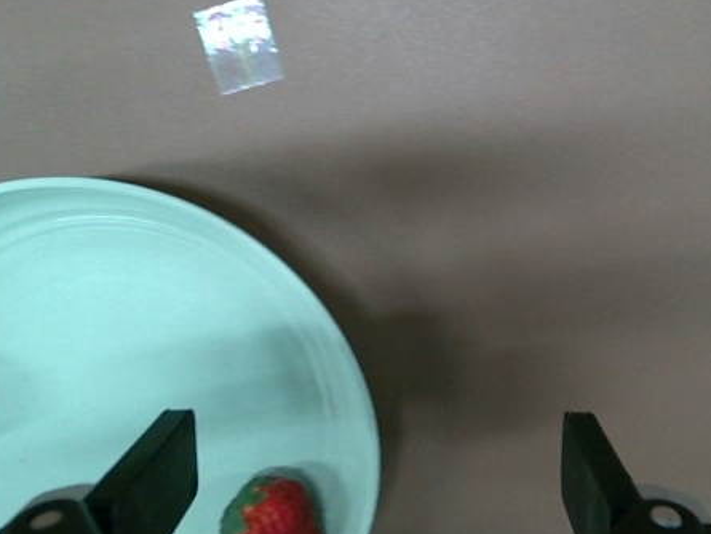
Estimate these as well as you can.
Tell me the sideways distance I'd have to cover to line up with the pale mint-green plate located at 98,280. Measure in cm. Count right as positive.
-10.7
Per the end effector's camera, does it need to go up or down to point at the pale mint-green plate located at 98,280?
up
